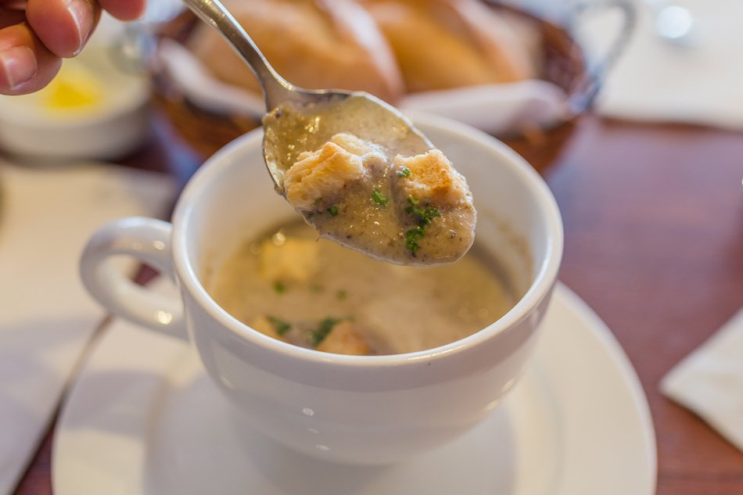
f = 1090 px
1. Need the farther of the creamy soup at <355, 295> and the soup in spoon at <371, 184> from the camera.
The creamy soup is further.
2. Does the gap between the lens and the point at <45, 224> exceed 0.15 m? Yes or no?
yes
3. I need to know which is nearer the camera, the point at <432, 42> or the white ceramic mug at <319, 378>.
That would be the white ceramic mug at <319, 378>.
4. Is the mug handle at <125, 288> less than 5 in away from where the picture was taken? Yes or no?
no
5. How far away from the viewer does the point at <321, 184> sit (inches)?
10.2 in, roughly.
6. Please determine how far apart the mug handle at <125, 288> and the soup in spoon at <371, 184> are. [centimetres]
roughly 7.7 cm
